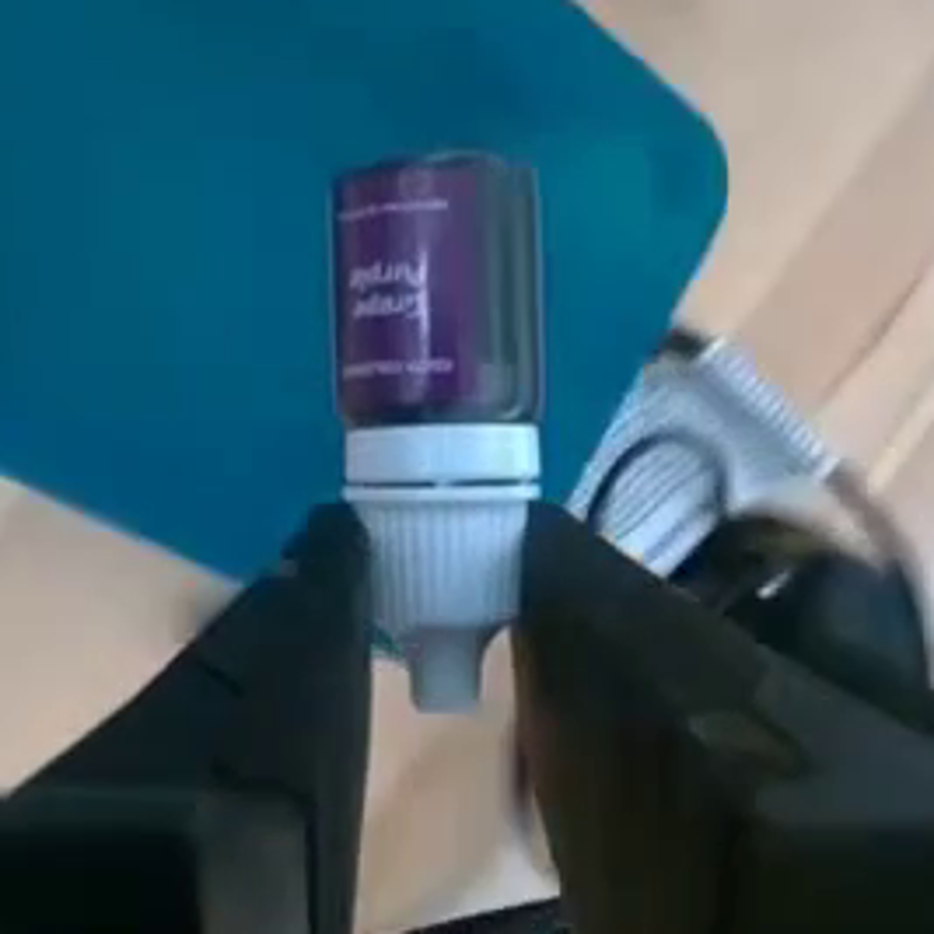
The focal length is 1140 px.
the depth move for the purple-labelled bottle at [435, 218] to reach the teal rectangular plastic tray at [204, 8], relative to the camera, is farther
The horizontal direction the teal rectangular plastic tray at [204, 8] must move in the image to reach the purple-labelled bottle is right.
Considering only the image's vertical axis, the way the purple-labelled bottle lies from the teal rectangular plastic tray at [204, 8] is down.
